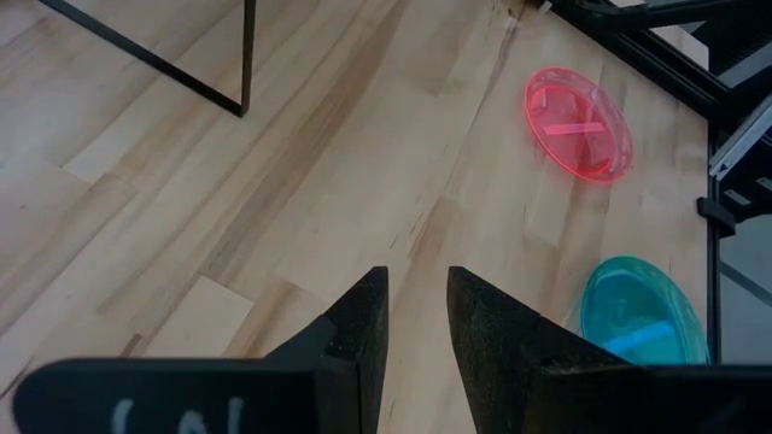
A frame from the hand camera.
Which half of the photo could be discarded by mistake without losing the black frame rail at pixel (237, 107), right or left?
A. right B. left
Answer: A.
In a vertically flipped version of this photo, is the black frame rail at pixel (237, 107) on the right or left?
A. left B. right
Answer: A.
